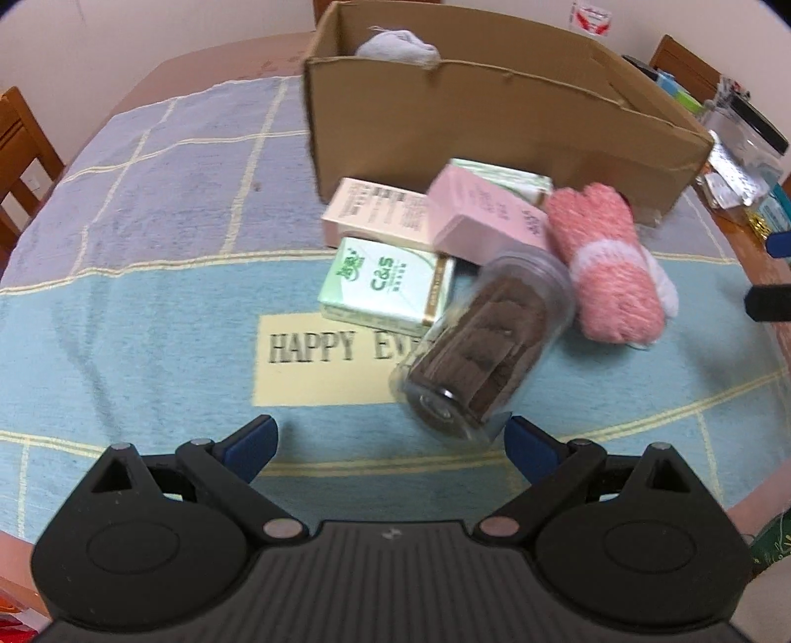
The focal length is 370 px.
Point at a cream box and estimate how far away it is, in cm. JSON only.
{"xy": [378, 213], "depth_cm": 20.1}
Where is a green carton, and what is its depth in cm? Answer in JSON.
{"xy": [386, 285], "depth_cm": 18.4}
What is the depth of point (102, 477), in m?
0.067
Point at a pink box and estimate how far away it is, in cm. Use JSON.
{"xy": [485, 215], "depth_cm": 16.7}
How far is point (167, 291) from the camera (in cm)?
19.7
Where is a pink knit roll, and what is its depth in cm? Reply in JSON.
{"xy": [603, 267], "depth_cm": 13.0}
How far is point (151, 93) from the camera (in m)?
0.364
